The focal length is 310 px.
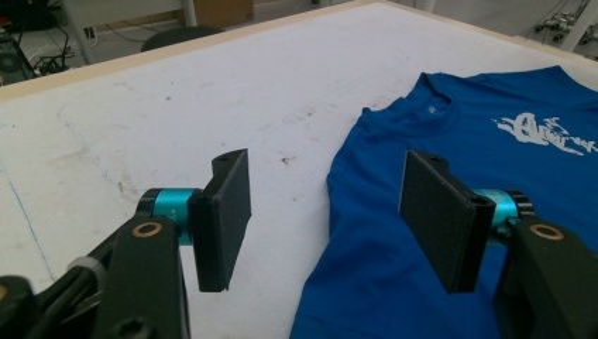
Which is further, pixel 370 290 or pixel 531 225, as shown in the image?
pixel 370 290

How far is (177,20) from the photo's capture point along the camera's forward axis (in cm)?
221.0

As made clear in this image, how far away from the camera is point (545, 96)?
1.204 feet

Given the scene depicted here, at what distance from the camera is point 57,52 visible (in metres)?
1.592

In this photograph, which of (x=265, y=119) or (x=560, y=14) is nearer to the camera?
(x=265, y=119)

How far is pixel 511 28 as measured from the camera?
245.7cm

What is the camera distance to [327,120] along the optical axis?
0.310 meters

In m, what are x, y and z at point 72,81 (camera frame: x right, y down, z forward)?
(-0.254, -0.099, 0.340)

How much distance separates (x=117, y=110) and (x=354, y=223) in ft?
0.832

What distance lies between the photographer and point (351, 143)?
0.273 m

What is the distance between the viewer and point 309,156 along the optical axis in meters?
0.268

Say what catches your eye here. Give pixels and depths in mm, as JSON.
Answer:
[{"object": "blue cotton T-shirt", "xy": [394, 281], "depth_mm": 187}]

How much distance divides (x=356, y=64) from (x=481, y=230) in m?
0.374

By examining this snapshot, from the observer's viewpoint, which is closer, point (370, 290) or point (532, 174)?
point (370, 290)

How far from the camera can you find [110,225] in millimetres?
205

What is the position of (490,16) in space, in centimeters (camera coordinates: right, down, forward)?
(163.2, -130.9, 259.4)

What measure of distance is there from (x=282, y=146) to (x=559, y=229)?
0.729ft

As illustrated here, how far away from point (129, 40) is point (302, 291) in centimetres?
233.0
